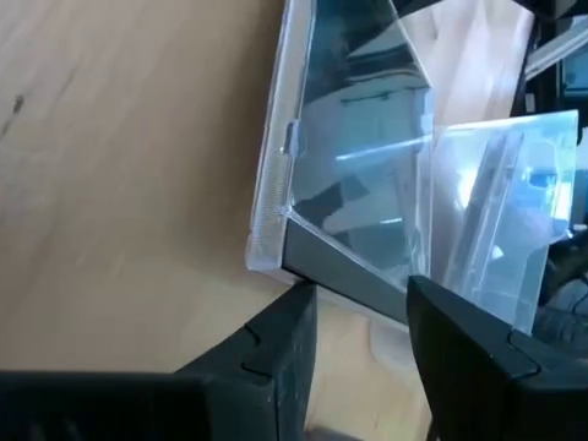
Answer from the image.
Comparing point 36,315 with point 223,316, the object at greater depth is point 223,316.
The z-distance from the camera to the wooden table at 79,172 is 99 millimetres.
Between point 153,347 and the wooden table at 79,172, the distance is 56 millimetres.
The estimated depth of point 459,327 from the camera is 71 millimetres.
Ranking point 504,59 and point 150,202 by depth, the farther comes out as point 504,59.
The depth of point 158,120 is 115 millimetres.
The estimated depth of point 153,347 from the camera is 121 millimetres.
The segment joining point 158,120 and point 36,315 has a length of 59 millimetres.
